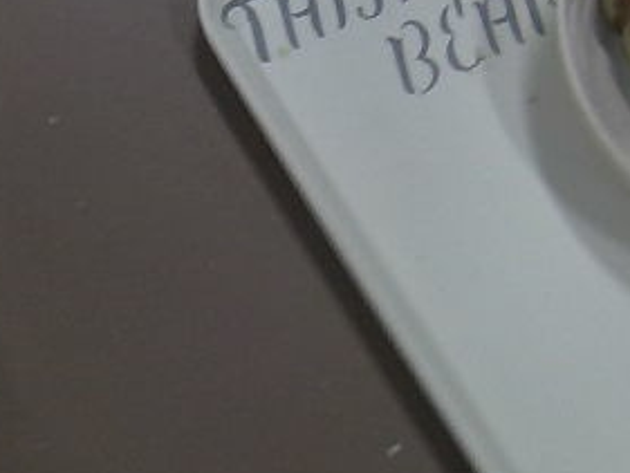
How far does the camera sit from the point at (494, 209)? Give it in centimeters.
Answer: 40.2
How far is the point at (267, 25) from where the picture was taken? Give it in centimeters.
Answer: 41.9
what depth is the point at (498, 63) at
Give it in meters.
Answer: 0.428
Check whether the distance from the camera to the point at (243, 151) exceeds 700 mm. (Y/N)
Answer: N.
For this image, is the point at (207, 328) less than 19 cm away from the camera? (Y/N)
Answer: N.
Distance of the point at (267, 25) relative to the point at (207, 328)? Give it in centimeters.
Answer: 12.7
